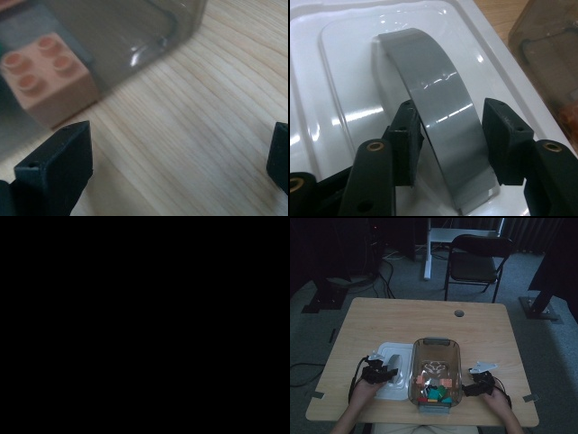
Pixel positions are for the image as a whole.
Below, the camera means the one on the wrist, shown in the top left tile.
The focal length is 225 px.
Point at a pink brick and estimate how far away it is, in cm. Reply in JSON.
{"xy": [47, 78], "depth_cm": 10.0}
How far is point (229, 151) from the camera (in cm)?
10.6
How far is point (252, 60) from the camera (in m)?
0.13
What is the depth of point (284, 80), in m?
0.12
